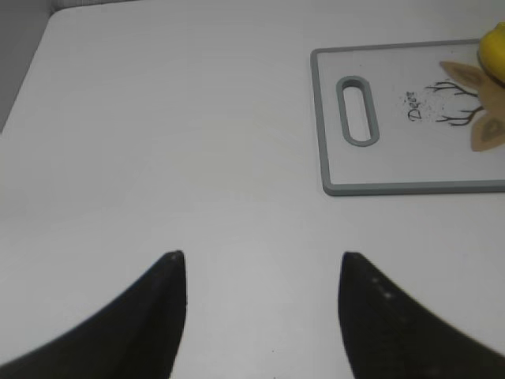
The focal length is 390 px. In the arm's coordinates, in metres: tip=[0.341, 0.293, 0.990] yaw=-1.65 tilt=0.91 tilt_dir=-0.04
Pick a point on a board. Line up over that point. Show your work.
Board: pixel (394, 149)
Where the gripper would land: (269, 366)
Gap right in the image: about 0.138 m
Gap up in the image: about 0.212 m
Image right, in the arm's axes = (cos(yaw), sin(yaw)) = (cos(-1.65), sin(-1.65)) = (-0.079, -0.997)
Image up, in the arm's axes = (-sin(yaw), cos(yaw)) = (0.997, -0.079)
Move = gap right * image right + gap up * image up = 0.138 * (-0.079, -0.997) + 0.212 * (0.997, -0.079) = (0.200, -0.154) m
New position = tip + move = (0.341, 0.293) + (0.200, -0.154) = (0.541, 0.139) m
Length of the move = sqrt(0.200^2 + (-0.154)^2) = 0.252 m
Lined up already (within 0.02 m)? 0.252 >= 0.02, so no
